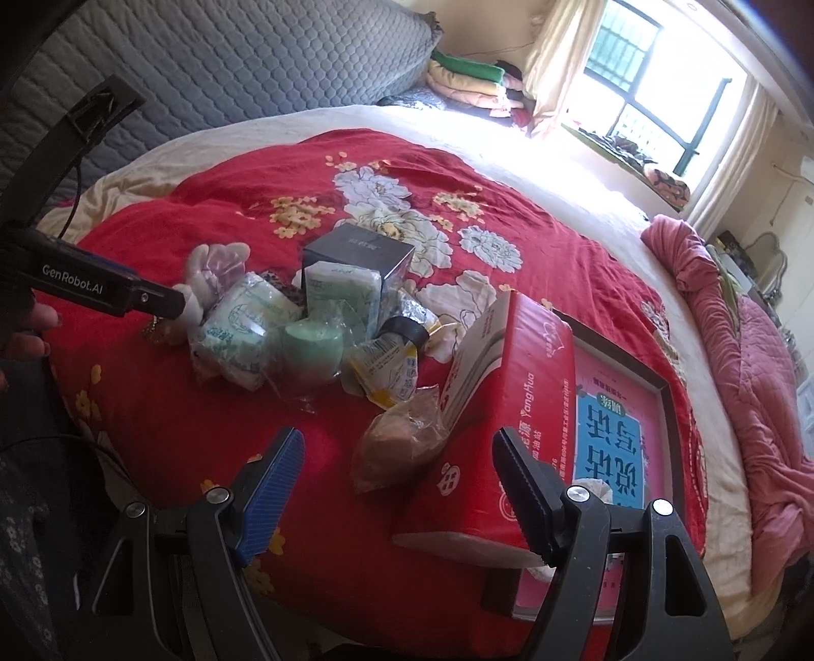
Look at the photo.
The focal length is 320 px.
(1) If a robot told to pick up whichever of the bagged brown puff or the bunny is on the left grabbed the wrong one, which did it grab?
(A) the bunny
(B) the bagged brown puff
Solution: (B)
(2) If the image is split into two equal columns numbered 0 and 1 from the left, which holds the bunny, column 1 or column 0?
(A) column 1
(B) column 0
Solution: (B)
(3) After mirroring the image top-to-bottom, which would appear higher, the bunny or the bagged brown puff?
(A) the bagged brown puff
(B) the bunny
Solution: (A)
